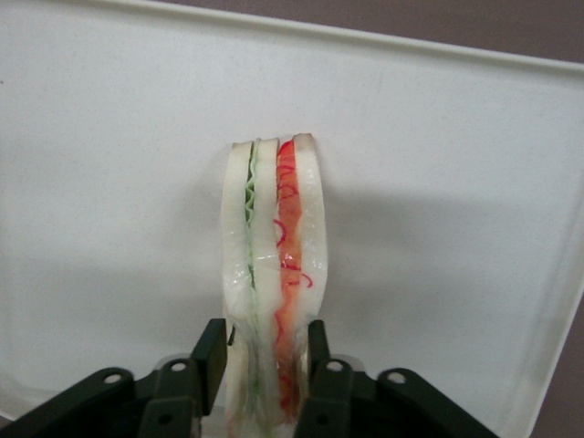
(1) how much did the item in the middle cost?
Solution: Can't tell its price from the photo.
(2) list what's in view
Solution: sandwich, white tray, black gripper fingers
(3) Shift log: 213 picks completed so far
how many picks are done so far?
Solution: 213 picks
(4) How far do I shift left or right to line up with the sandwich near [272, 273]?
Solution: Right 0.2 cm
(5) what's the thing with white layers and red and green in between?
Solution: a sandwich
